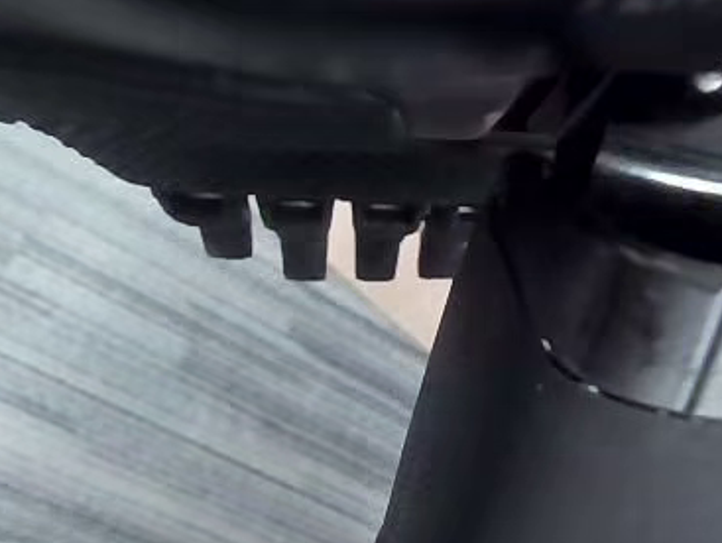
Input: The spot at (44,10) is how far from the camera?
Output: 48 millimeters
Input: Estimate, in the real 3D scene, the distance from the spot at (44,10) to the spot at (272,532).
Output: 523 millimeters
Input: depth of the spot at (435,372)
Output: 57 millimeters
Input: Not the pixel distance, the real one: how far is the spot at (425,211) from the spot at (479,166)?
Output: 38 millimeters
